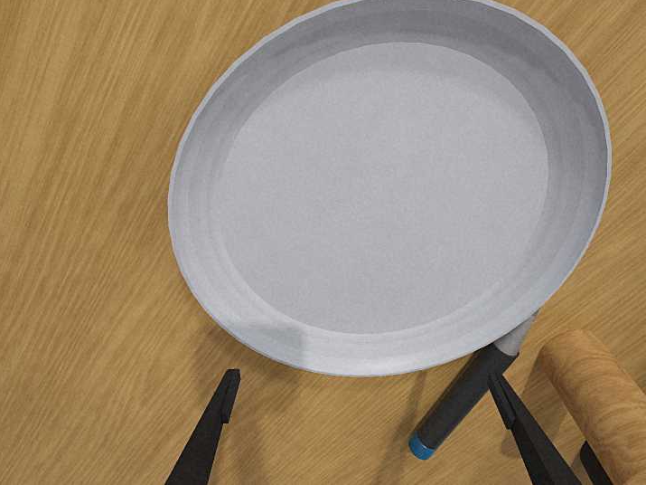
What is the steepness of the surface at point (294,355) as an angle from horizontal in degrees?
49°
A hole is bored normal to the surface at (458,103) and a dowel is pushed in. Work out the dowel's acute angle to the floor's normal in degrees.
0°
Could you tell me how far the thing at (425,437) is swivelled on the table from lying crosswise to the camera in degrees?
70°
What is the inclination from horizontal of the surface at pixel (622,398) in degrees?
90°
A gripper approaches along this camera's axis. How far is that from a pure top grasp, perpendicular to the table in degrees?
35°
